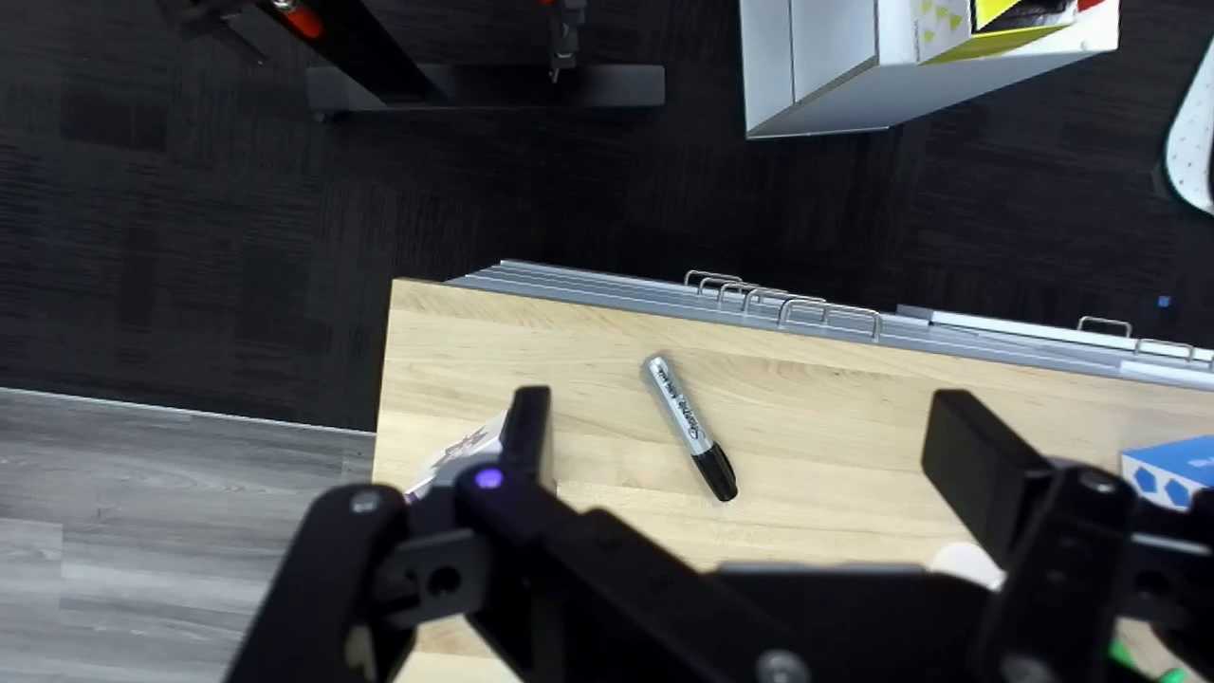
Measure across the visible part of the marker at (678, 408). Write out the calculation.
Physical size ≈ 13.8 cm
Endpoints: (649, 359), (733, 497)
Size in pixels = √((733 − 649)² + (497 − 359)²) = 162 px
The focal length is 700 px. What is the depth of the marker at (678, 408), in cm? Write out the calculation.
Distance from the camera = focal length × physical size / size in pixels = 700 × 13.8 / 162 = 59.6 cm
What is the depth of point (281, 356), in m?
1.454
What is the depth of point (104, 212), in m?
1.386
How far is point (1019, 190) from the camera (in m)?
1.482
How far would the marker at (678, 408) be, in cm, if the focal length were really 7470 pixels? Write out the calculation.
Distance from the camera = focal length × physical size / size in pixels = 7470 × 13.8 / 162 = 636.3 cm
